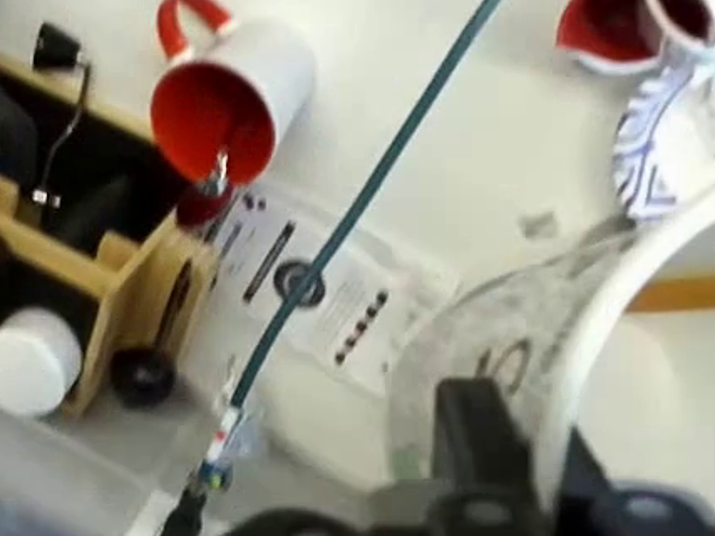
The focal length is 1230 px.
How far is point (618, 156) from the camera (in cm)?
81.4
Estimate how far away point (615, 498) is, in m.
0.131
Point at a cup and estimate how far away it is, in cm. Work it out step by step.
Position in the image: (238, 82)
Opposite edges: (158, 82), (310, 95)
Span in the image = √((310 − 158)² + (95 − 82)²) = 153 px
True span ≈ 11.0 cm
Distance = focal length × true span / span in the image = 1230 × 11.0 / 153 = 88.4 cm
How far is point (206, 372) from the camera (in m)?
0.957
